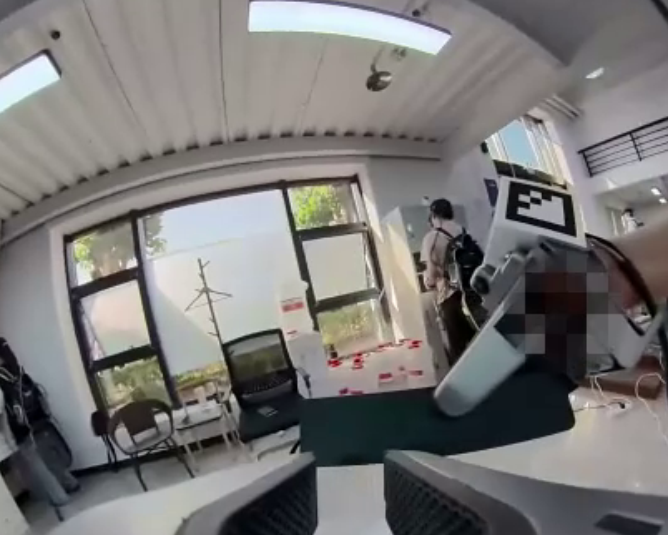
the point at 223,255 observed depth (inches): 101.5
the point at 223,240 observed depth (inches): 103.0
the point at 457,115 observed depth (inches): 107.2
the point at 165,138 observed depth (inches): 81.8
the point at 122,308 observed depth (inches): 86.3
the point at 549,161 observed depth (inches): 168.3
